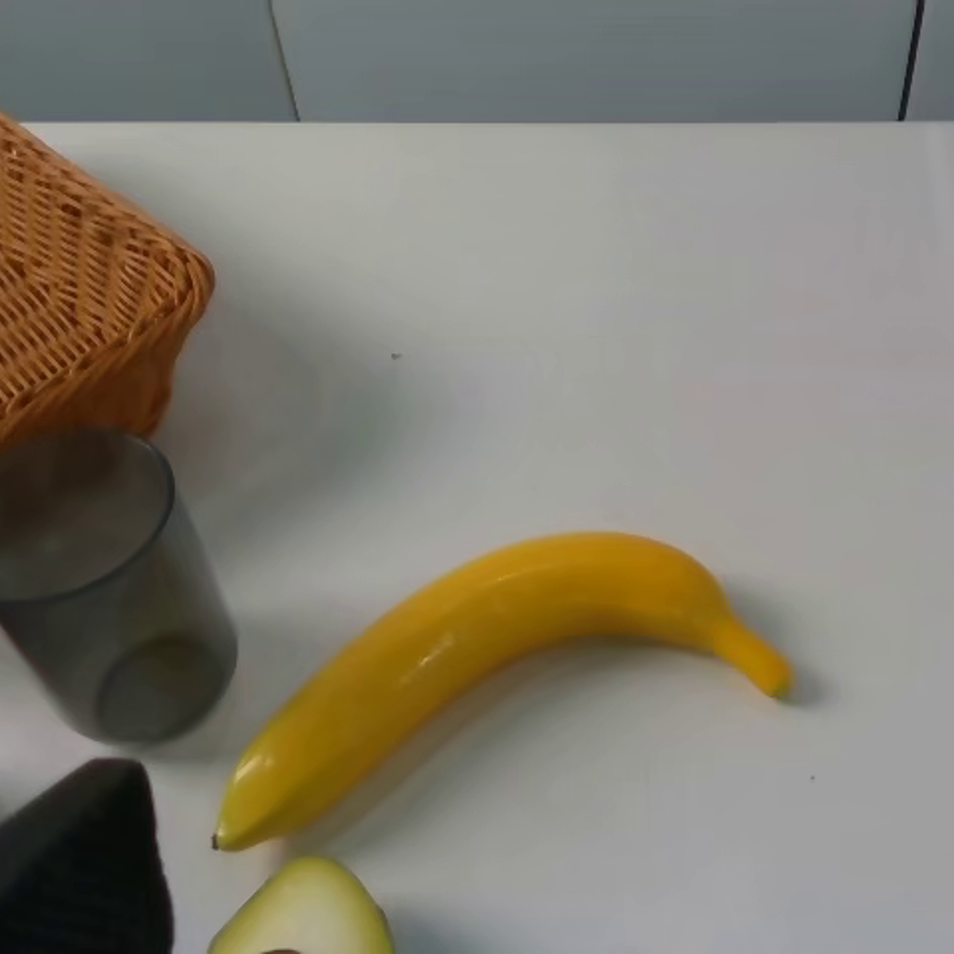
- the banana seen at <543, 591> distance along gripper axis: 278 mm
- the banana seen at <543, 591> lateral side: Left
